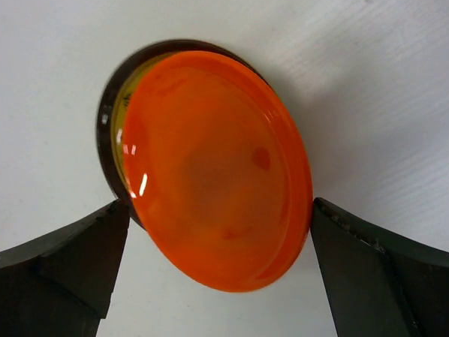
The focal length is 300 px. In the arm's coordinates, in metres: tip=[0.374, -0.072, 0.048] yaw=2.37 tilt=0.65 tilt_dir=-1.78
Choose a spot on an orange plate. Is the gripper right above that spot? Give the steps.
Orange plate: pixel (216, 168)
Going straight down, the gripper lands at: (238, 181)
Offset right in the picture ~ -0.015 m
Offset up in the picture ~ 0.007 m
Picture right, in the arm's axes = (cos(yaw), sin(yaw)) = (cos(2.37), sin(2.37)) = (-0.717, 0.697)
Picture up, in the arm's axes = (-sin(yaw), cos(yaw)) = (-0.697, -0.717)
Move = offset right * picture right + offset up * picture up = -0.015 * (-0.717, 0.697) + 0.007 * (-0.697, -0.717) = (0.006, -0.015) m
Goal = tip + move = (0.374, -0.072) + (0.006, -0.015) = (0.380, -0.087) m
Distance to move = sqrt(0.006**2 + (-0.015)**2) = 0.016 m
Lined up (within 0.02 m)? 0.016 < 0.02, so yes
